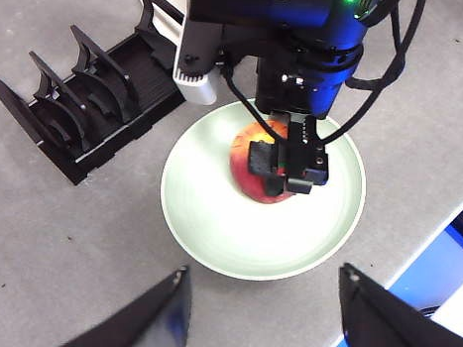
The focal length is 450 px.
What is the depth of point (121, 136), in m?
0.492
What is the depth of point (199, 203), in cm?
46.1
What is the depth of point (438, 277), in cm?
128.2
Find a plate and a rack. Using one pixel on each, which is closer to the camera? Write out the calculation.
Plate: pixel (240, 238), depth ~ 44.0 cm
Rack: pixel (91, 89), depth ~ 51.8 cm
Compare the depths: 44.0 < 51.8
Closer to the camera: plate
